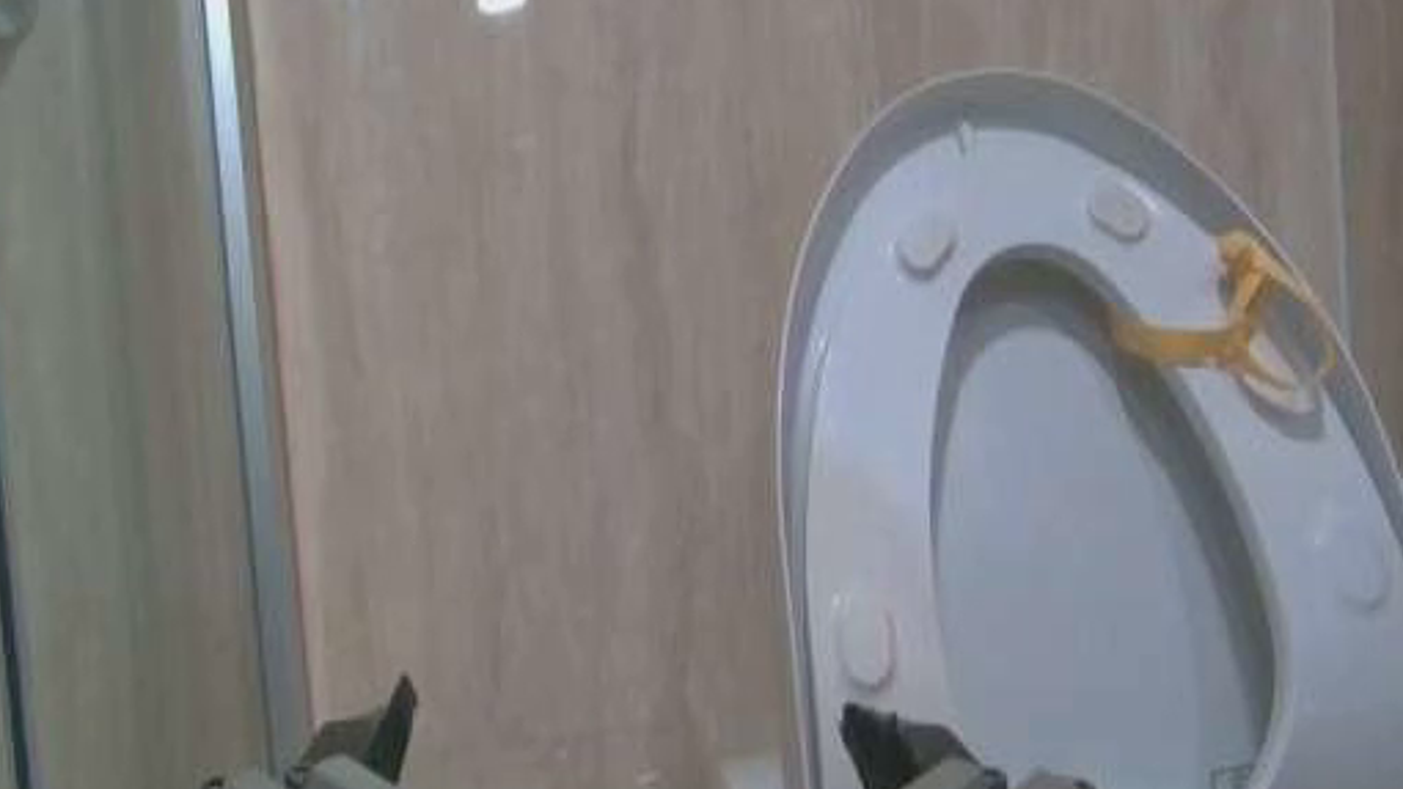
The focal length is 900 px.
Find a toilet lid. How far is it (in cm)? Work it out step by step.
Position in the image: (1074, 551)
Edge pixels: (788, 558), (1401, 503)
Size in the image = √((1401 − 788)² + (558 − 503)²) = 615 px
Actual size ≈ 36.6 cm
Depth = focal length × actual size / size in the image = 900 × 36.6 / 615 = 53.6 cm
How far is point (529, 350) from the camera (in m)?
0.847
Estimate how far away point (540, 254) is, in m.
0.847
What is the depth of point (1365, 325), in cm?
85.9
